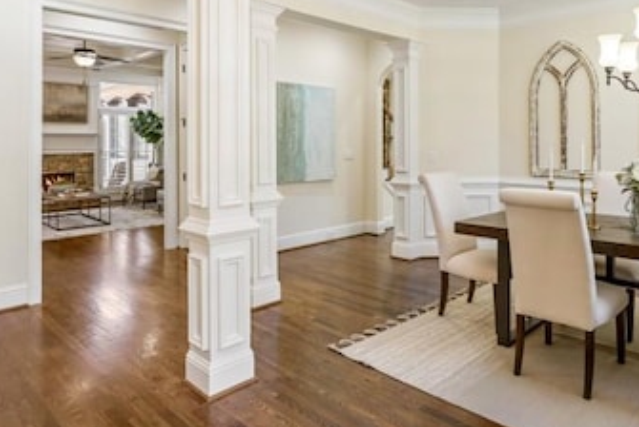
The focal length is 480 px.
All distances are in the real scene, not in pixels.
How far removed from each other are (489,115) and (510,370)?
3085 mm

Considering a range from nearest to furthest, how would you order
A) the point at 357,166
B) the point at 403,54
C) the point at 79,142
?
the point at 403,54 → the point at 357,166 → the point at 79,142

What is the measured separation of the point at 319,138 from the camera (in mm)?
5888

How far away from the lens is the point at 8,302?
3.97 metres

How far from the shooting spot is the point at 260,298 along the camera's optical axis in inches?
152

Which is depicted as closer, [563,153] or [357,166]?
[563,153]

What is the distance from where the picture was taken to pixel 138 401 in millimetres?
2606

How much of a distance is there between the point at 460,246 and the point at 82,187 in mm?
8106

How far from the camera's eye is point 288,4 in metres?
3.82

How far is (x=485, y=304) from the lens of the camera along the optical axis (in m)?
3.70

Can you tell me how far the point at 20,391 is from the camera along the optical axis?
2765mm

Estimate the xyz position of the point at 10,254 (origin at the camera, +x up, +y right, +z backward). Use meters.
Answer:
(-0.25, -2.21, -3.96)

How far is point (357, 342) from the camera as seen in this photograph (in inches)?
123

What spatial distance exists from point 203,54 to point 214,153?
502mm

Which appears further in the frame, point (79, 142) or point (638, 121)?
point (79, 142)

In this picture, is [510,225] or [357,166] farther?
[357,166]

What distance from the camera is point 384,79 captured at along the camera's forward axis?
6379mm

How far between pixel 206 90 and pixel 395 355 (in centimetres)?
182

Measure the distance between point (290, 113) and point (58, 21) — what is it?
238 centimetres

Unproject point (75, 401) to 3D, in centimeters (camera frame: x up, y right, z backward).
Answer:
(-86, -113, -264)

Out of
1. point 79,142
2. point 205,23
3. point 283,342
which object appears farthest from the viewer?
point 79,142

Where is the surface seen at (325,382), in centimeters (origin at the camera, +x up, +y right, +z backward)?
(-85, 6, -267)

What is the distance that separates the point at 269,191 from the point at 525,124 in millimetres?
2745
